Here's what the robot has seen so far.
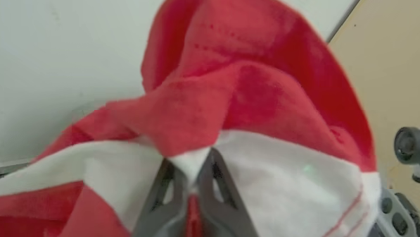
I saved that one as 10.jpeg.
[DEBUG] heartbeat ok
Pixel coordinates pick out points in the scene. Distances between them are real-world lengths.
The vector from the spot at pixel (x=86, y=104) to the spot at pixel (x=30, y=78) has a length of 15.9 cm.
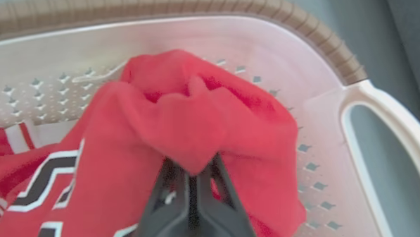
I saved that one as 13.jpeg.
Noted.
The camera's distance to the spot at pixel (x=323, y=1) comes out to 40.8 cm.
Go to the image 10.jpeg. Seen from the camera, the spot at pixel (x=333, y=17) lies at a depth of 146.3 cm.
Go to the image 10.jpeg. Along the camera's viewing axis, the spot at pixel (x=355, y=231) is 11.0 cm out.
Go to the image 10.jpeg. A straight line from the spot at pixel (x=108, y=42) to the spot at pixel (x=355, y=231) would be 69.1 cm long.
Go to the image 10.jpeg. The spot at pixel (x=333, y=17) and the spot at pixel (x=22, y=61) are 125.0 cm apart.
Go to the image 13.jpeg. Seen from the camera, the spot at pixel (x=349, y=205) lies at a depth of 19.3 cm.
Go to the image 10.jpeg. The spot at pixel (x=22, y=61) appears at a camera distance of 59.6 cm.
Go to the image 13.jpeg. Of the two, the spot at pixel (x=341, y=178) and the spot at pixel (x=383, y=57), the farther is the spot at pixel (x=383, y=57).
